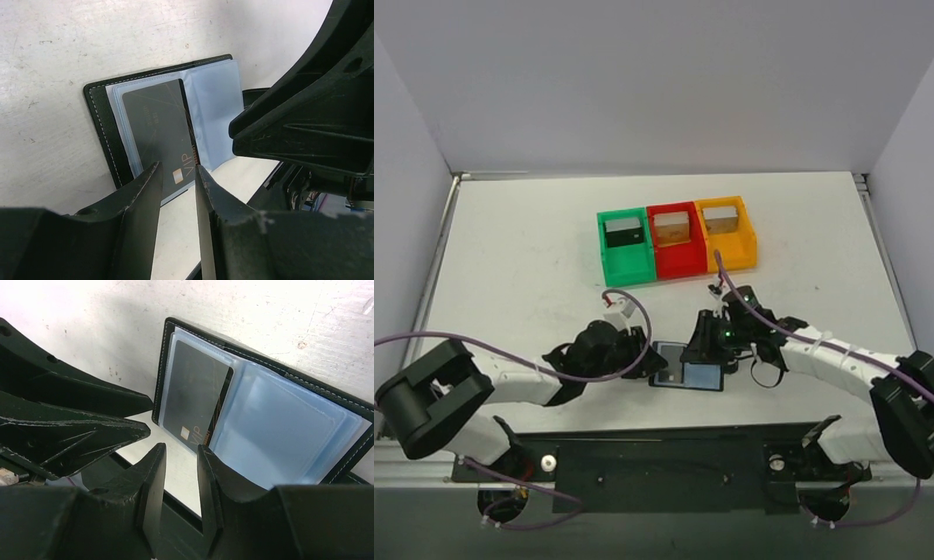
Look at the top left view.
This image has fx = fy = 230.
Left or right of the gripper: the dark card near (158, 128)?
left

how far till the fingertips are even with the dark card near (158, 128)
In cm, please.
3.5 cm

